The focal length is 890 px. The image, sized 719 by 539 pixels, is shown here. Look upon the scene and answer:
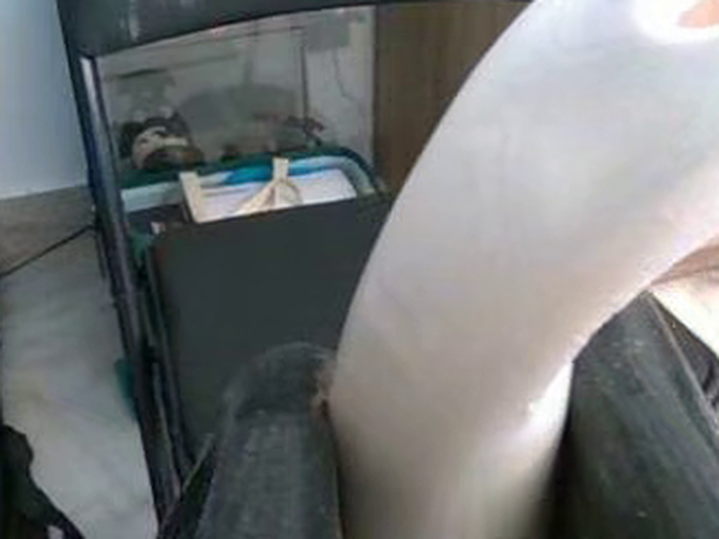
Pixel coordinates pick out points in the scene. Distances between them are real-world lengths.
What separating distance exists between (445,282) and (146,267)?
2.448 feet

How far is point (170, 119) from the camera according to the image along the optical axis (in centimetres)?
129.3

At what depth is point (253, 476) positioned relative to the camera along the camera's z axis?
2.55 inches

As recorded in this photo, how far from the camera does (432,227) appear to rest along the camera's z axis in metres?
0.06

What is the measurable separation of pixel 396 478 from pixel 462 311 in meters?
0.02

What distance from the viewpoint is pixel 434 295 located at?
0.06 metres

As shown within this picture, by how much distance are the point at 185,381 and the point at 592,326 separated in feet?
1.99

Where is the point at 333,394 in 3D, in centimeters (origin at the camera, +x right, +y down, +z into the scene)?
(-0.2, 1.1, 7.5)

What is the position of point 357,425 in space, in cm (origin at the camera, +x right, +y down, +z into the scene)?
(0.0, 1.3, 7.1)

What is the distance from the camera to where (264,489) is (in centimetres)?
6.3

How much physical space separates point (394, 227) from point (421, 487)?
0.02 metres

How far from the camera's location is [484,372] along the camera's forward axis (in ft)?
0.20

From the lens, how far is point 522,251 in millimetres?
60

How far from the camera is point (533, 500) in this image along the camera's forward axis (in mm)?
74

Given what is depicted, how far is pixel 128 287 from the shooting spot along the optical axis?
70.0cm

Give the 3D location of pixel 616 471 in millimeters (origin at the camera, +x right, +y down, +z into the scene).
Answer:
(19, 15, 67)

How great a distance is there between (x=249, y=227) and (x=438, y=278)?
77.2cm

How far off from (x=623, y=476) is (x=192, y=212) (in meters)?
1.10
